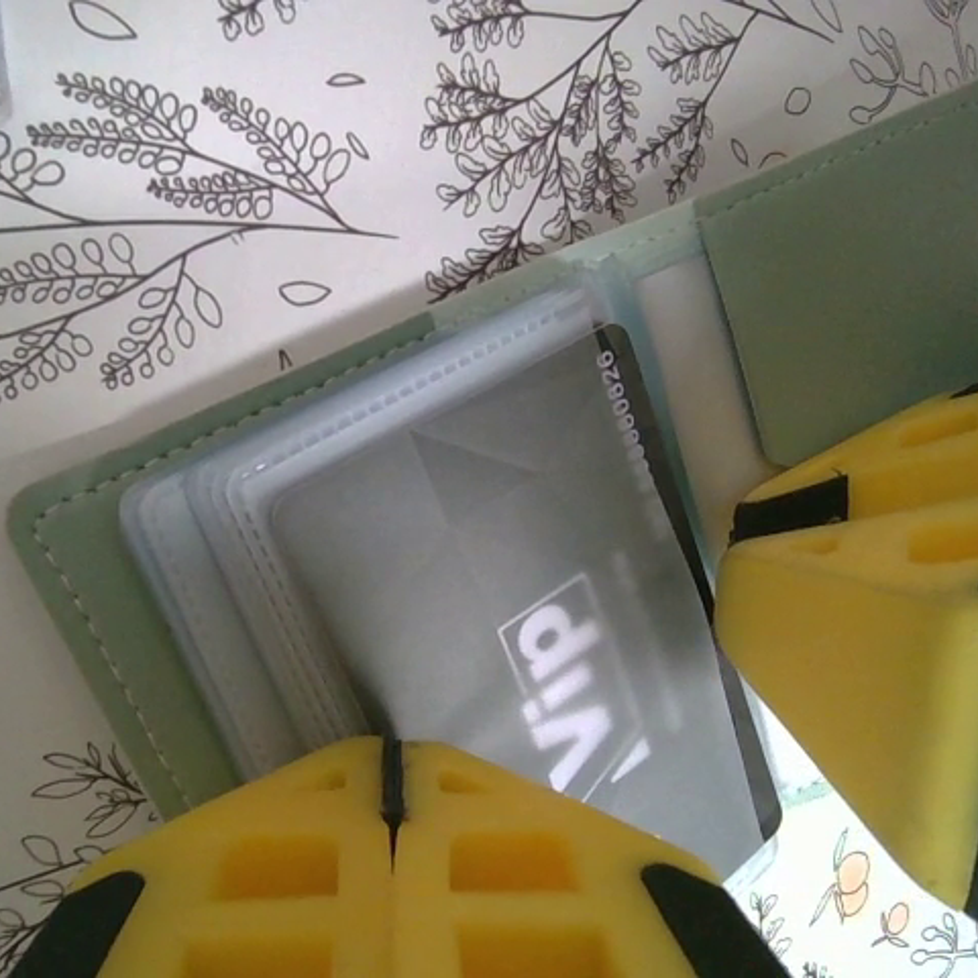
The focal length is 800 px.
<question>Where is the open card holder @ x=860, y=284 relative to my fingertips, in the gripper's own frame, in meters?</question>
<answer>right by 0.073 / up by 0.047 / forward by 0.055</answer>
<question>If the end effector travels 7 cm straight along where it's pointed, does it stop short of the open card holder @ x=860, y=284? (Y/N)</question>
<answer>N</answer>
